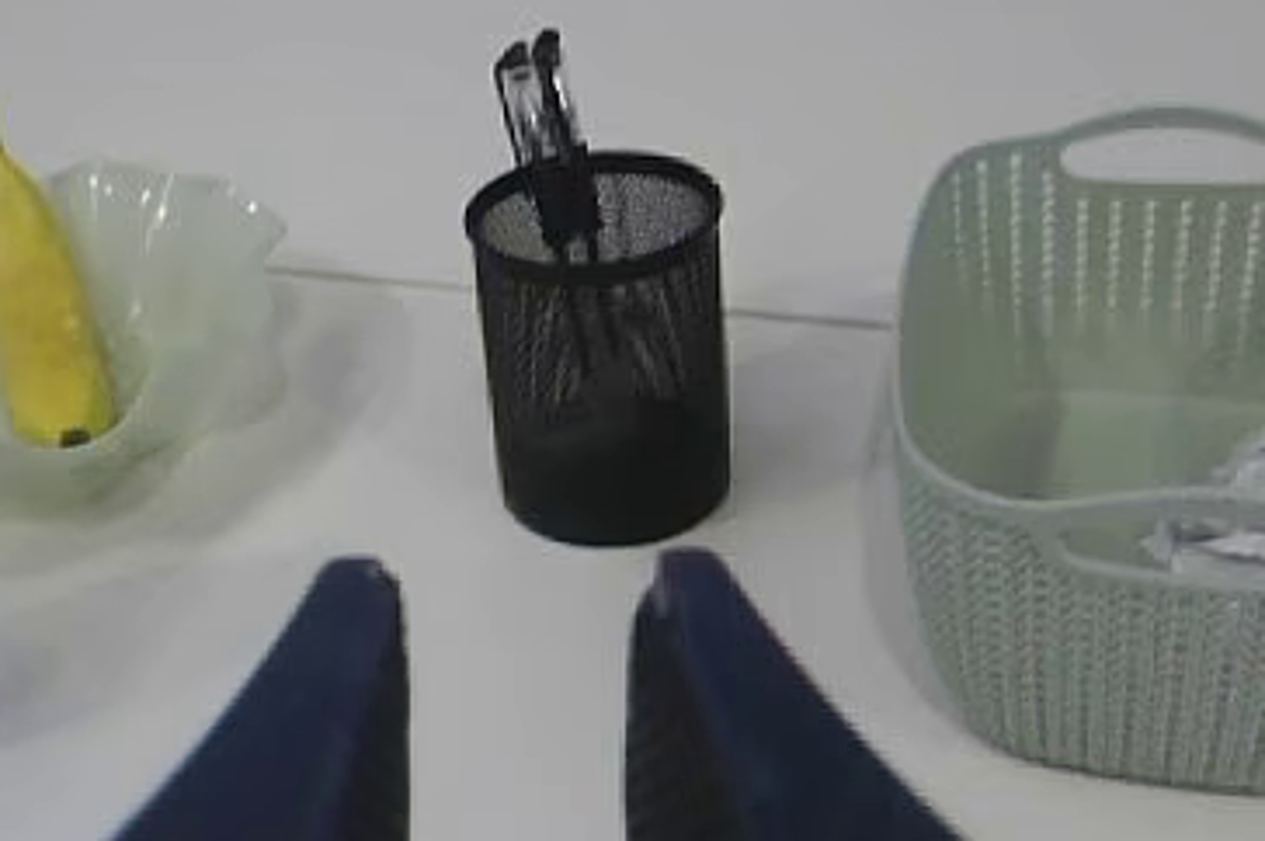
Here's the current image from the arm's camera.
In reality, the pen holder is seventy-six millimetres wide.
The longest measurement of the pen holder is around one hundred thirty millimetres.
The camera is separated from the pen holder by five hundred eighteen millimetres.
